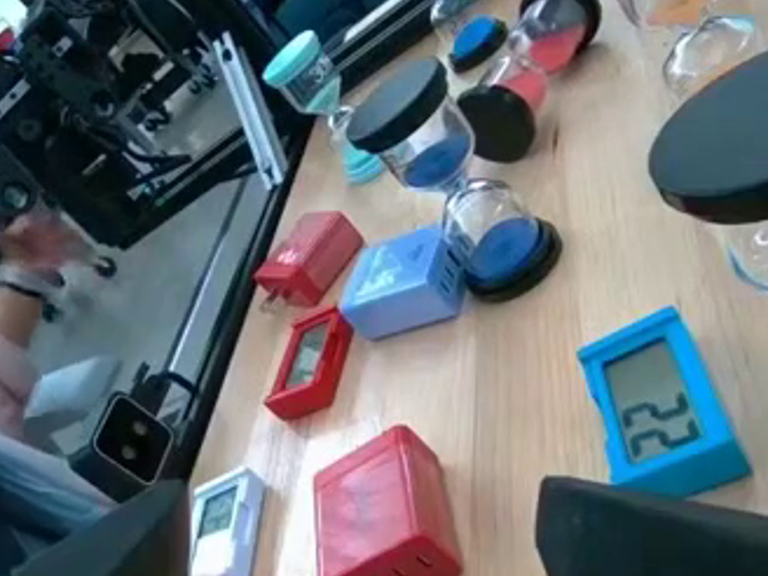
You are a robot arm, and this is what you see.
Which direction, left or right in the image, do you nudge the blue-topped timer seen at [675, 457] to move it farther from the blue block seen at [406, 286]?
Right
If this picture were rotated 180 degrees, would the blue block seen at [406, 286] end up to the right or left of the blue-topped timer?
Right
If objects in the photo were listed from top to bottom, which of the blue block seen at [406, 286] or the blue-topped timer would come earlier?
The blue block
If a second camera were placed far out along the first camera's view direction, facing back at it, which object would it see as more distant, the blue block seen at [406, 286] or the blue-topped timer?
The blue-topped timer
